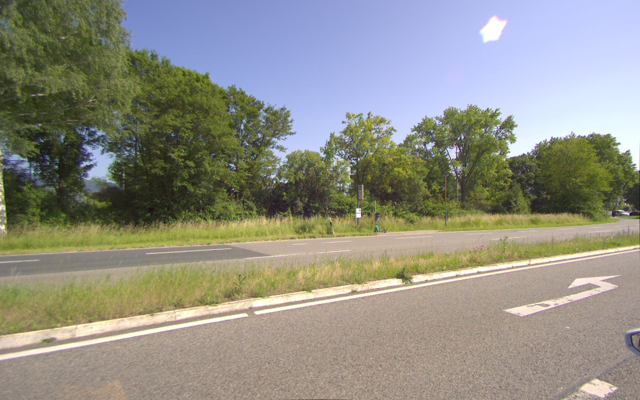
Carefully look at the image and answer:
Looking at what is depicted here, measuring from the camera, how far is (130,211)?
2461 centimetres

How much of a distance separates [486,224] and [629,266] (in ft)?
78.1

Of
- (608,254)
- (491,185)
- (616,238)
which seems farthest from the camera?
(491,185)

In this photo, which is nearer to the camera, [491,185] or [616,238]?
[616,238]

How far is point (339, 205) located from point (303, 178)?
14.7ft

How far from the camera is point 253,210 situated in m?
29.3

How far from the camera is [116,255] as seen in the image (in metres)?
11.2

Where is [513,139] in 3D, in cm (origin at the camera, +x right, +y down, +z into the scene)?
(2831, -901, 4851)

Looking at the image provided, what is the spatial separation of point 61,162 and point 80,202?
4346 millimetres

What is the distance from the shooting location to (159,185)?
82.1 ft

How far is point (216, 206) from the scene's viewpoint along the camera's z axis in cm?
2713

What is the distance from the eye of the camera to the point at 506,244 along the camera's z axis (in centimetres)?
986

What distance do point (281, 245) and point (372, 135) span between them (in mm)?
28871

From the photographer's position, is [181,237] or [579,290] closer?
[579,290]

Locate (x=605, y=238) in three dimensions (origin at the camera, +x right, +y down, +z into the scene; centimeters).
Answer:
(1050, 130, 1217)

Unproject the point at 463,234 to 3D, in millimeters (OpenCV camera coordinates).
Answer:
(7919, 1748, 18478)

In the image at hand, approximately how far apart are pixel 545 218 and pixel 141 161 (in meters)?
42.1

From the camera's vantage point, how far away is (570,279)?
21.6 feet

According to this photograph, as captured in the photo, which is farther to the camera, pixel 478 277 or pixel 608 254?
pixel 608 254

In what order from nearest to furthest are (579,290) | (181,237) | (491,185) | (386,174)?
(579,290) < (181,237) < (386,174) < (491,185)

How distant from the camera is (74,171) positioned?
2711 centimetres

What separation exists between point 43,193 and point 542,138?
86463 mm

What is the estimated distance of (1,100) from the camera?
14397mm
